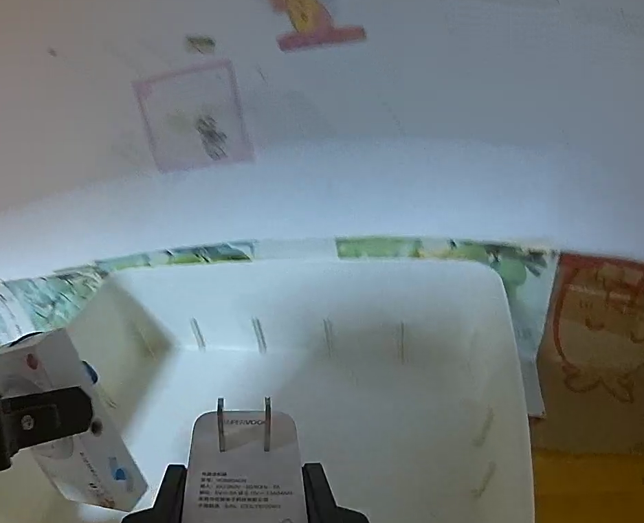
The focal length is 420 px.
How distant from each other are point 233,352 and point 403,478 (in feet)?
0.60

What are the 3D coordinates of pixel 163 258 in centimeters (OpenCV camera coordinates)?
(-12.6, -0.6, 32.7)

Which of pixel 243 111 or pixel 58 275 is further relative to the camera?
pixel 58 275

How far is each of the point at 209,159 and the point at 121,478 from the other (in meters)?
0.21

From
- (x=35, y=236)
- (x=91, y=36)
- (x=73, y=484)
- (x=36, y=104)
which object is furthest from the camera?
(x=35, y=236)

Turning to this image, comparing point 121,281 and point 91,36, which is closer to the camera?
point 91,36

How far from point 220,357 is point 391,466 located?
0.585 ft

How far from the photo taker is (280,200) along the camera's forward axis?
0.28 metres

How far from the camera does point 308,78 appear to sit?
0.782ft

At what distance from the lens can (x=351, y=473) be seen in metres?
0.24

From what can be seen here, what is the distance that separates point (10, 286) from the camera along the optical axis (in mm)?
375

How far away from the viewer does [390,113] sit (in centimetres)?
24.2

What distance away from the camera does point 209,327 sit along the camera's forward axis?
1.148 ft

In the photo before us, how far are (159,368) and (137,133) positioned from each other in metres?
0.21

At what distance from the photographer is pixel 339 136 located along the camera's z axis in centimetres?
25.5

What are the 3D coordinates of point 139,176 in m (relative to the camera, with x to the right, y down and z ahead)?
(-0.130, -0.068, 0.291)

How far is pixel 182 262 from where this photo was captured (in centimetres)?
32.6

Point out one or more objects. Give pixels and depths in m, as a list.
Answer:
- bin (508,431): 0.184 m
- white two-prong charger plug (243,500): 0.086 m
